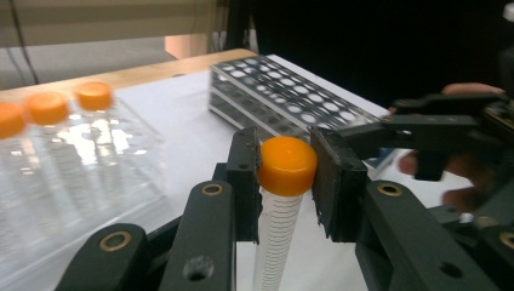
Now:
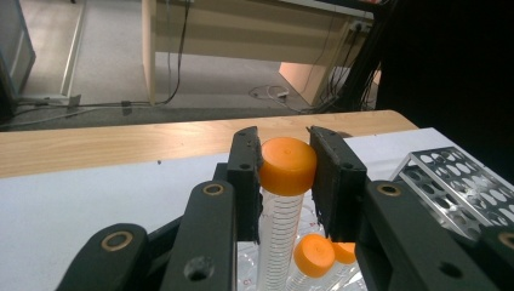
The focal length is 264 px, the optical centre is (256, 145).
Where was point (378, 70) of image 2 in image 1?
[252, 28]
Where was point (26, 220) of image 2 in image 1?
out of view
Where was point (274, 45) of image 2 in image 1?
[141, 19]
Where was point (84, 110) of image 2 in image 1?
out of view
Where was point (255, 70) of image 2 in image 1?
[138, 54]
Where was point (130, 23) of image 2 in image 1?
out of view
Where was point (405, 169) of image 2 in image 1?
[215, 84]
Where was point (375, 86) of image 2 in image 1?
[254, 42]
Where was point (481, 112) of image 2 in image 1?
[335, 42]
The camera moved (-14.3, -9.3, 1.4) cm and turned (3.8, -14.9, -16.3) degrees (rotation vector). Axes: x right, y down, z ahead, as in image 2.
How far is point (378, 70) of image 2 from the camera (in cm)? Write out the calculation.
In image 1: (252, 28)
Lens distortion: small
Corrected for the turn = (252, 28) rotated by (-3.8, 14.9, 16.3) degrees = (352, 57)
Disparity in x = 352 - 378 = -26 px
Pixels from centre = 352 - 256 = 96 px
Depth = (focal length * move right - pixels from centre * move ahead) / disparity = (264 * (-14.3) - 96 * 1.4) / (-26) = (-3775.2 - 134.4) / (-26) = -3909.6 / (-26) = 150.4 cm
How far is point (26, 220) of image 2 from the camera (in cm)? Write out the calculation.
In image 1: out of view, so can't triangulate
Estimated depth ≈ 23.4 cm
